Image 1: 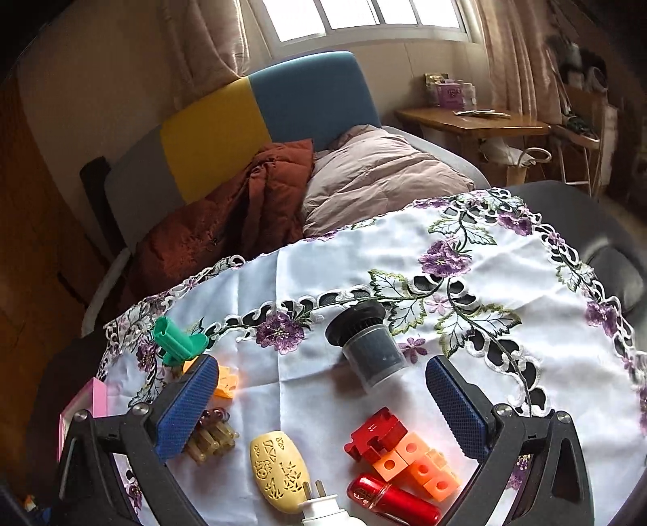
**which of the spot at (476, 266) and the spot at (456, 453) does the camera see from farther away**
The spot at (476, 266)

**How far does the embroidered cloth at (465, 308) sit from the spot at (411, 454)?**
~15.4 cm

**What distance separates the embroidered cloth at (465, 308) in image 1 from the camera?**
~22.3 cm

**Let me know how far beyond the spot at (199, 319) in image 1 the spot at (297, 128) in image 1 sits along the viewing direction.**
~37.2 cm

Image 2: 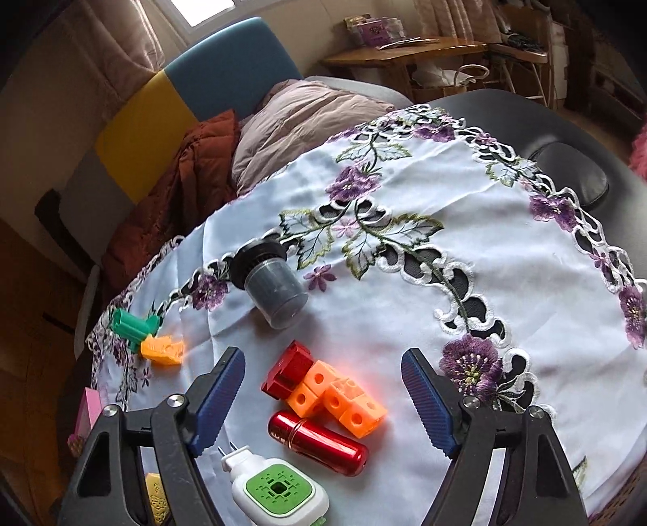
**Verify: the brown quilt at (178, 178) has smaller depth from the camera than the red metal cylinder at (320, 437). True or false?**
False

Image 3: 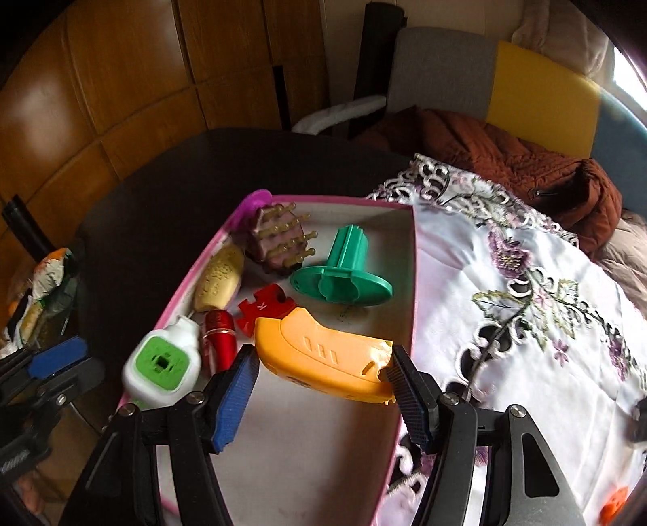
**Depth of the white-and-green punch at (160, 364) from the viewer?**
~13.5 cm

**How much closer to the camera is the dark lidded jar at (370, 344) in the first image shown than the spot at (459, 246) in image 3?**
3.9 cm

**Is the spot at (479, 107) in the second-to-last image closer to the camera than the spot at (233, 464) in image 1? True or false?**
False

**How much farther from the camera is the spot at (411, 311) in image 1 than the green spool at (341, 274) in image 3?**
7.0 cm

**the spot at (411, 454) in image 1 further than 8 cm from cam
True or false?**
True

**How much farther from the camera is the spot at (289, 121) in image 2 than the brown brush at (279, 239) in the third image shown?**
21.9 cm

